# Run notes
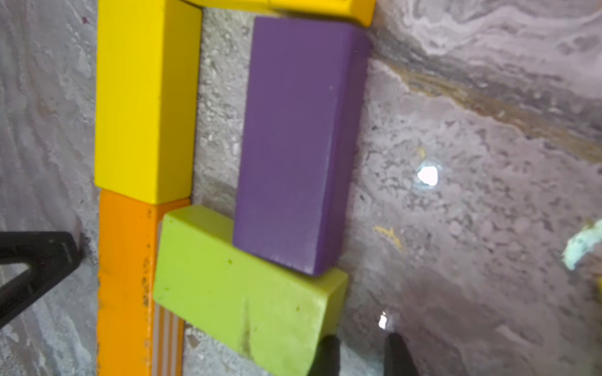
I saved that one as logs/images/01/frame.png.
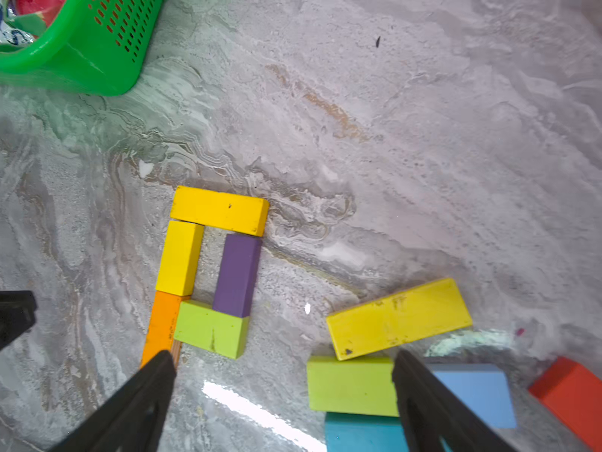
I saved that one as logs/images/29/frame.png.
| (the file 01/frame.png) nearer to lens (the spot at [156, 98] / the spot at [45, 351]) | The spot at [156, 98]. |
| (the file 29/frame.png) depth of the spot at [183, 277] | 18.3 centimeters. |
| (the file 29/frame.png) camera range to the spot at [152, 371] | 8.0 centimeters. |
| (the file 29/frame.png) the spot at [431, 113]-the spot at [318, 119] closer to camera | The spot at [431, 113]. |
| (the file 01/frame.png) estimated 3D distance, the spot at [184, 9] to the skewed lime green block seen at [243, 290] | 8.2 centimeters. |
